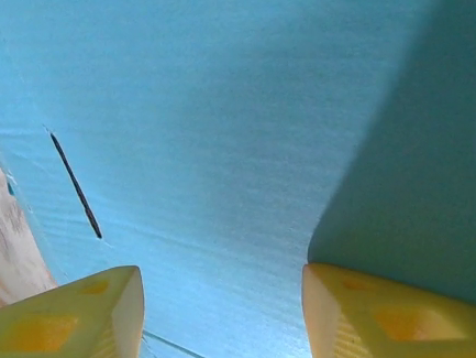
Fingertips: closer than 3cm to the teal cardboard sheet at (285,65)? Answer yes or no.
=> no
